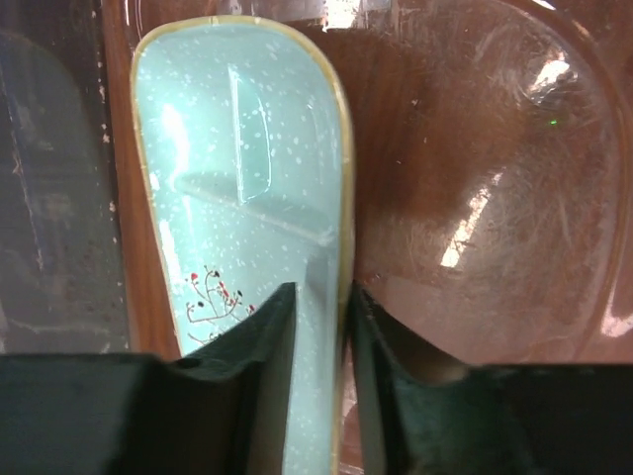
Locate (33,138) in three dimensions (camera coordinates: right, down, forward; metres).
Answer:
(-0.170, -0.061, 0.224)

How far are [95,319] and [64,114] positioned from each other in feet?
0.482

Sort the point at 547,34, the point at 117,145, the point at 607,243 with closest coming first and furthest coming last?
the point at 547,34 → the point at 607,243 → the point at 117,145

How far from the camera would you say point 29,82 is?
0.207 metres

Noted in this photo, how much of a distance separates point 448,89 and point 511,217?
0.062 metres

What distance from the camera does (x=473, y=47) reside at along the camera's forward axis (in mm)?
148

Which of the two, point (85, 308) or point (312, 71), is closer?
point (312, 71)

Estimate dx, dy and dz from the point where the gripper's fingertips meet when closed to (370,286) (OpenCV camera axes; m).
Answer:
(0.026, 0.005, 0.058)

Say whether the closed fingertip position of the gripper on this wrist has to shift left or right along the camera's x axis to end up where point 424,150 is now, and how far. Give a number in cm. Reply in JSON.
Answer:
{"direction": "right", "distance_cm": 4.5}

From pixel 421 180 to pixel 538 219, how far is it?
5.3 centimetres

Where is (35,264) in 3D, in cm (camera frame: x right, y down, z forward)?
(-20.6, 1.5, 27.4)

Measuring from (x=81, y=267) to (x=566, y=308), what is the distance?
29.0 centimetres

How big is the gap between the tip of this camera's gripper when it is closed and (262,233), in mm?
44

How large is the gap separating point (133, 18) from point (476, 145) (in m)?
0.166

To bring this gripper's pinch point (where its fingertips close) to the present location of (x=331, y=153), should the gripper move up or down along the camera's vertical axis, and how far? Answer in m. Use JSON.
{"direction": "up", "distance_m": 0.053}

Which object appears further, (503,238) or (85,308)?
(85,308)

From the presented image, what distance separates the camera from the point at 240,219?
18.0 centimetres

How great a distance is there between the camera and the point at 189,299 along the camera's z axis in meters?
0.211

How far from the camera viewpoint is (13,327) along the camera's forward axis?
32.4 cm

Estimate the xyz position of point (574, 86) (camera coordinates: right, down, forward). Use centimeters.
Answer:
(9.3, -5.9, 14.4)

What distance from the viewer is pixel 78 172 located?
22.5 centimetres

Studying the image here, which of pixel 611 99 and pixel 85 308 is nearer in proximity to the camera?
pixel 611 99

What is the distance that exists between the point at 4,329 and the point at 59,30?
0.268 metres

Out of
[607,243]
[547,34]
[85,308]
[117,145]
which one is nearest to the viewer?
[547,34]

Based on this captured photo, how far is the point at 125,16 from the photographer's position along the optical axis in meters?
0.179

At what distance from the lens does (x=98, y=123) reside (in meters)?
0.207

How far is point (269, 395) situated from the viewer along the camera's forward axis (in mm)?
82
